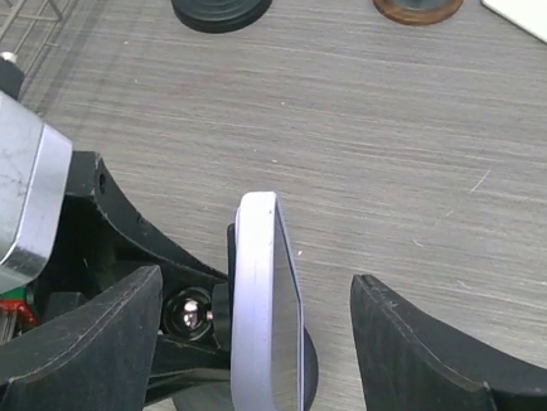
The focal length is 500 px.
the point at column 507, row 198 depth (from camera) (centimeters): 41
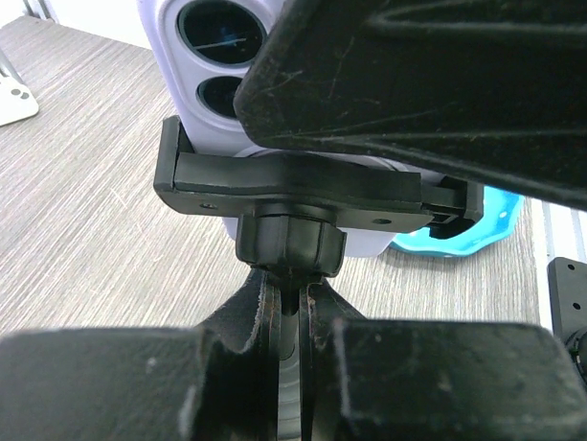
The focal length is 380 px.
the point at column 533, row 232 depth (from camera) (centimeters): 36
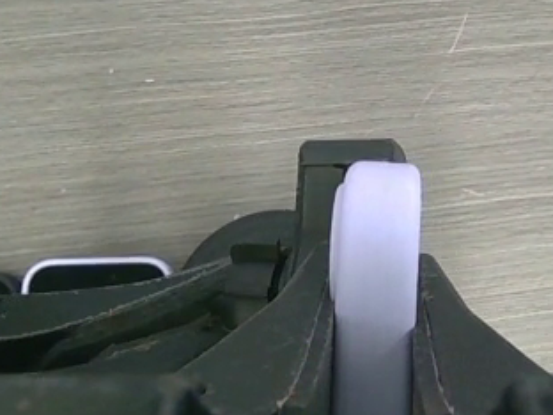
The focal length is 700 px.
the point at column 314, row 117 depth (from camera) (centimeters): 39
